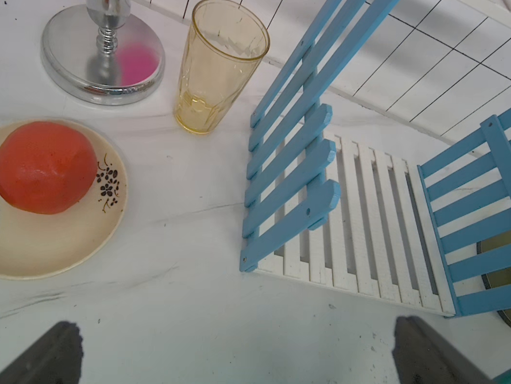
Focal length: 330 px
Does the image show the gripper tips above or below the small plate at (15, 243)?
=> Below.
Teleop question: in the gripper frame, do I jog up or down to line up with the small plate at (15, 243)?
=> Down.
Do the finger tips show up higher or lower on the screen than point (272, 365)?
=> Higher.
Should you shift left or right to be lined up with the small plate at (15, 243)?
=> Left.
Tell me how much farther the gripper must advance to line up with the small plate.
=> 6.0 inches.
